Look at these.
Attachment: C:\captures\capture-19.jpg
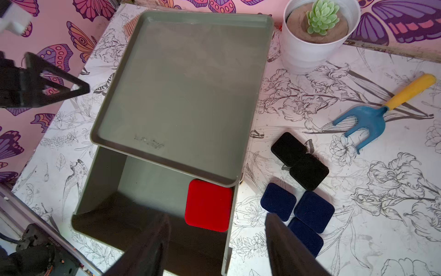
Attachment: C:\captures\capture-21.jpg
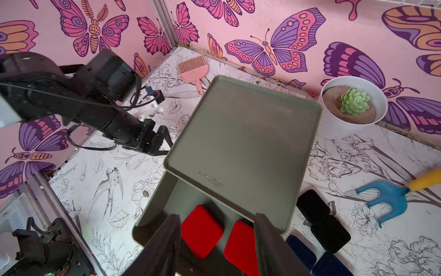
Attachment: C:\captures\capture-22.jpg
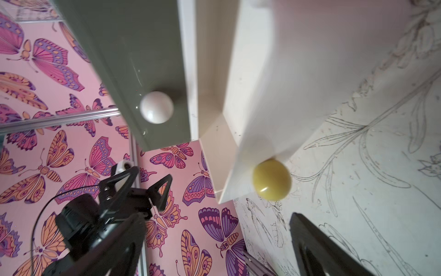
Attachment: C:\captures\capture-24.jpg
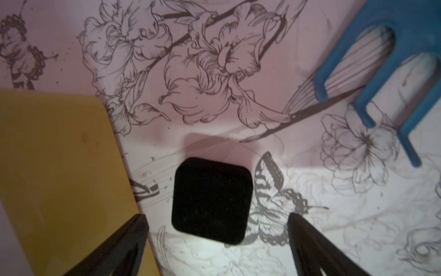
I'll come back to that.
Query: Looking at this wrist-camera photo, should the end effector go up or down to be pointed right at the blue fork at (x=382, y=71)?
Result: up
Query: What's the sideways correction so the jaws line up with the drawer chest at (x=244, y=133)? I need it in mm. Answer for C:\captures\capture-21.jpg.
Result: right 43 millimetres
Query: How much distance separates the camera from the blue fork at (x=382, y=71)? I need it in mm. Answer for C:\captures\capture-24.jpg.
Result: 100 millimetres
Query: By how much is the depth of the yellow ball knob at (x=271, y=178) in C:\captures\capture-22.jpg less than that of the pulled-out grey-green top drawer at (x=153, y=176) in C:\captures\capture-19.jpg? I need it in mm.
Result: 138 millimetres
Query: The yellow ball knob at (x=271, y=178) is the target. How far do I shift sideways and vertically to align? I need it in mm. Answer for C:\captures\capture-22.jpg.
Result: right 37 millimetres, then up 16 millimetres
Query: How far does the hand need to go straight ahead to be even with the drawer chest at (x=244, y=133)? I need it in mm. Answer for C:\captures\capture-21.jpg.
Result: 171 millimetres
